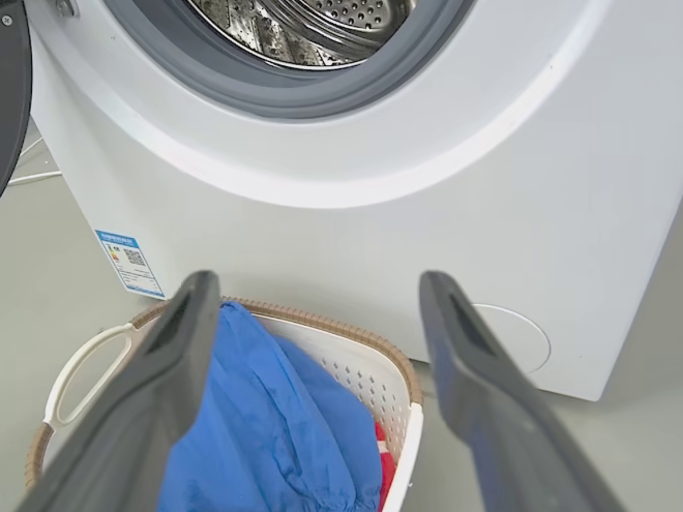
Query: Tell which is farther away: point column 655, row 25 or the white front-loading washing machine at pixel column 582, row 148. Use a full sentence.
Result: Given point column 655, row 25 and the white front-loading washing machine at pixel column 582, row 148, the farther one from the lens is the white front-loading washing machine at pixel column 582, row 148.
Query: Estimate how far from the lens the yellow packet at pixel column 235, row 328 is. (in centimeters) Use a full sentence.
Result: I can't answer that: there isn't a yellow packet in the photo.
